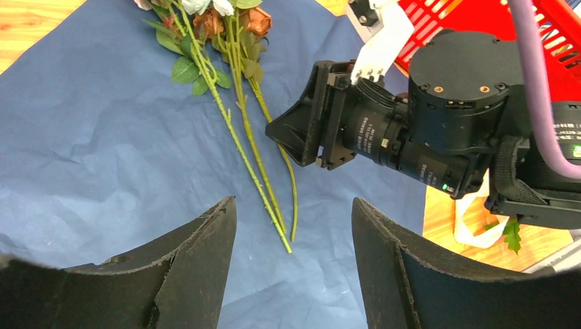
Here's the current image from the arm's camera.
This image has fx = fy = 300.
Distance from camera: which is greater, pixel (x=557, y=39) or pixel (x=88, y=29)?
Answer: pixel (x=557, y=39)
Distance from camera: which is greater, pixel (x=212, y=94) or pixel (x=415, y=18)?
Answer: pixel (x=415, y=18)
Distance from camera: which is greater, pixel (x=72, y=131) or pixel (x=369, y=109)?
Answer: pixel (x=72, y=131)
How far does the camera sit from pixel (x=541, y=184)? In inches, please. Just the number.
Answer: 7.3
